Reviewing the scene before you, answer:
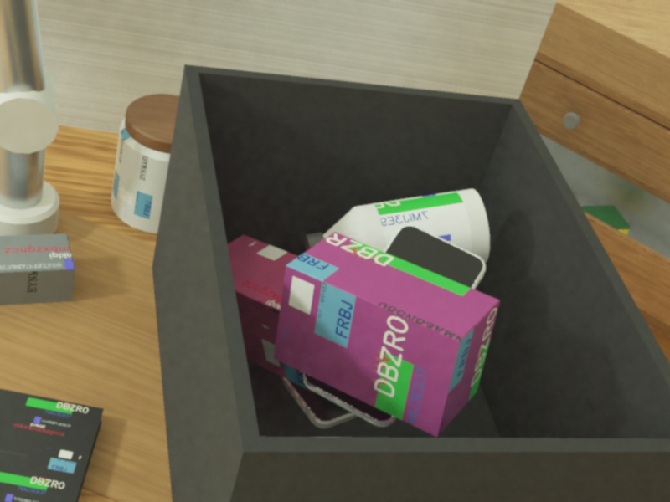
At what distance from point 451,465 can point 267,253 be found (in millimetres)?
340

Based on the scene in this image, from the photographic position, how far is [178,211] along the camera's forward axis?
85.9cm

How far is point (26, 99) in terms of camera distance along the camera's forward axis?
89.2 cm

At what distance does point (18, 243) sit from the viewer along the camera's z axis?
93.3 cm

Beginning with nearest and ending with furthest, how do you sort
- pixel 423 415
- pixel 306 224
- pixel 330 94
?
pixel 423 415, pixel 330 94, pixel 306 224

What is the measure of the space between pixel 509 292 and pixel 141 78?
0.566 meters

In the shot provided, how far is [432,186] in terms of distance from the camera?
993mm

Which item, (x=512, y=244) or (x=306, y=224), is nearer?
(x=512, y=244)

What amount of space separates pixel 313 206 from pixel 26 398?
12.11 inches

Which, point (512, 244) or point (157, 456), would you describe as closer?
point (157, 456)

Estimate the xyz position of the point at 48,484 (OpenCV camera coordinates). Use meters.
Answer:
(-0.207, 0.169, 0.779)

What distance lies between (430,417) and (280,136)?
323mm

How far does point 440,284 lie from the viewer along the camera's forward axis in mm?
724

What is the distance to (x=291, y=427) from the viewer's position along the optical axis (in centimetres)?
89.0

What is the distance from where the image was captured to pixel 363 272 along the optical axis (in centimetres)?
72.3

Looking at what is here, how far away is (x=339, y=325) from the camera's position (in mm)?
714

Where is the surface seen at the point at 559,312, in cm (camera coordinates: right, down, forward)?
(17.7, 4.8, 84.6)

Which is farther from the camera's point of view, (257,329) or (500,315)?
(500,315)

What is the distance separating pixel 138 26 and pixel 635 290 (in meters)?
0.895

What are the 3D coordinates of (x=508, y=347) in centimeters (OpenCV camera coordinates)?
(15.0, 8.4, 92.9)

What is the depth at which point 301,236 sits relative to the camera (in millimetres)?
1003

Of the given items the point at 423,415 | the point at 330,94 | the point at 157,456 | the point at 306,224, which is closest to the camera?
the point at 423,415

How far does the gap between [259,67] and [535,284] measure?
52.8 centimetres
